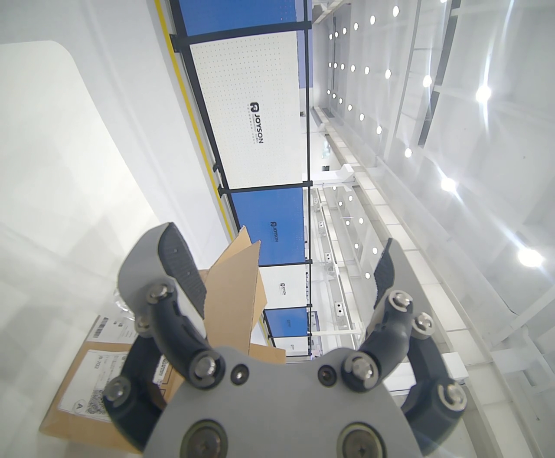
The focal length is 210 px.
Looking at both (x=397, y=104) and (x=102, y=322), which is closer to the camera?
(x=102, y=322)

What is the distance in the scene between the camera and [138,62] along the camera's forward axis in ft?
4.161

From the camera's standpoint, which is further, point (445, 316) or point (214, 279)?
point (445, 316)

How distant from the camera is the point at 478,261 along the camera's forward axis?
4.846 metres

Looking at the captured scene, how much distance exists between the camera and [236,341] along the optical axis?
0.220 m

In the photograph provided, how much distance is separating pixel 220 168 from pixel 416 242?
22.663 feet

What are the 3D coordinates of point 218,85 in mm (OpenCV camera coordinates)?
(-620, -1368, 1925)

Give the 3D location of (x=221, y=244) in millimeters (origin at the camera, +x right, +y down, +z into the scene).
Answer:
(-784, 200, 2619)

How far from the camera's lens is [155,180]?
142.8cm

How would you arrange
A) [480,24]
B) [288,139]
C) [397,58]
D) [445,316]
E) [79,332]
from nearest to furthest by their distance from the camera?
[79,332]
[288,139]
[480,24]
[445,316]
[397,58]

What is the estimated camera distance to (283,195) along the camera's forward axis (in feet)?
8.808

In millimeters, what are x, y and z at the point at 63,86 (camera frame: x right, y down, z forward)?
(-314, -203, 264)

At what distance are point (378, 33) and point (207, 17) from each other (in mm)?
8702

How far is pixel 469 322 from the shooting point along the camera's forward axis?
5107mm

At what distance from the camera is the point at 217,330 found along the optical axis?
0.247m

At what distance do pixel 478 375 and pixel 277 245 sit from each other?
5975mm

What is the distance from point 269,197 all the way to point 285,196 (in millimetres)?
209

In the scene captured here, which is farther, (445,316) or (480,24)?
(445,316)

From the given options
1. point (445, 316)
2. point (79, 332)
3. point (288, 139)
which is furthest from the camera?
point (445, 316)

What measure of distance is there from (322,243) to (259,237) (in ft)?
16.951

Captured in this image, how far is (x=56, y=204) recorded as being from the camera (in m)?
0.257

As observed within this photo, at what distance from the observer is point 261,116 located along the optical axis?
208.8 centimetres

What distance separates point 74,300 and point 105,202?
0.514 ft
